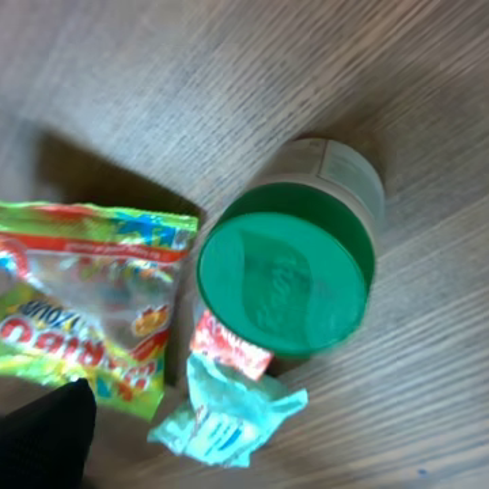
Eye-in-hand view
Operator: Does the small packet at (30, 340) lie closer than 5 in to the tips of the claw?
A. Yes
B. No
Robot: B. No
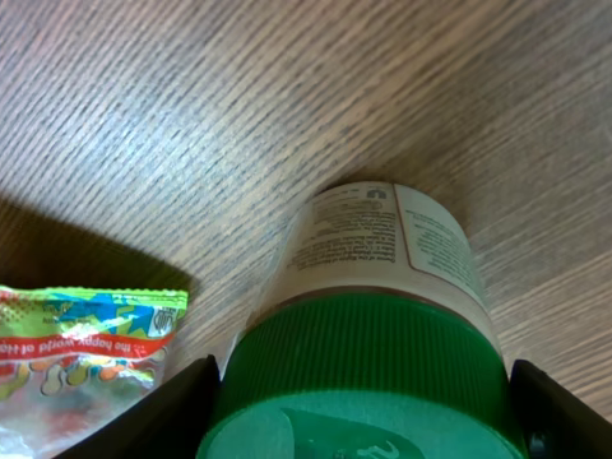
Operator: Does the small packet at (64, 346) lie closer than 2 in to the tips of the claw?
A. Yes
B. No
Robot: B. No
